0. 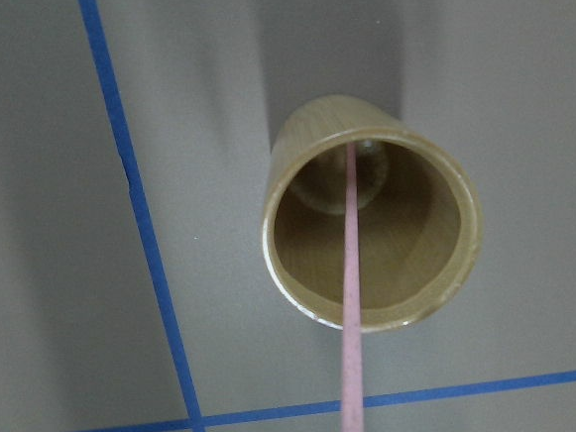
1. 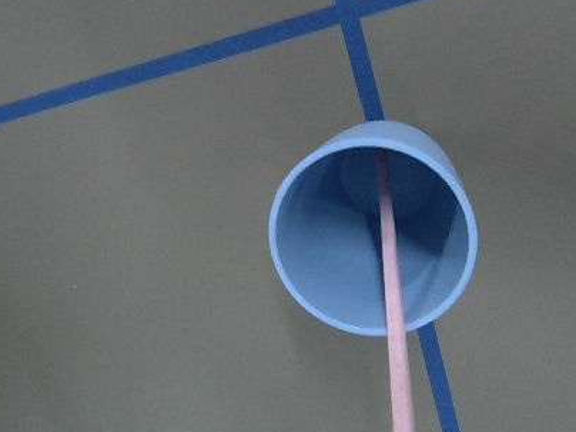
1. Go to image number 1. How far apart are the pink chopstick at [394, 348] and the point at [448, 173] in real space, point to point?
0.065 metres
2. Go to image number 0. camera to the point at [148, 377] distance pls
0.343 metres
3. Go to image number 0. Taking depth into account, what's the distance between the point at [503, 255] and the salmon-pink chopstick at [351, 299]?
0.203 metres
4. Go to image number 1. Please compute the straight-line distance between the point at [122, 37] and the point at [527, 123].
0.219 metres
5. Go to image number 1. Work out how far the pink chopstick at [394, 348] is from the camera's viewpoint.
0.234 metres
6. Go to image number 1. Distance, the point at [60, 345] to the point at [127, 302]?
0.062 metres
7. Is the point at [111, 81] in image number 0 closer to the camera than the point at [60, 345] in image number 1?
yep
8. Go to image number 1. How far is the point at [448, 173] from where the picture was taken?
0.237 metres
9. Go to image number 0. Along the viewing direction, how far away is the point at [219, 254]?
0.310 metres
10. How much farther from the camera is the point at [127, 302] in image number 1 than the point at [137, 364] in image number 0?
0.073 metres
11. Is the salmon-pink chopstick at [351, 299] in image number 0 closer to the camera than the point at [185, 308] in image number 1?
yep
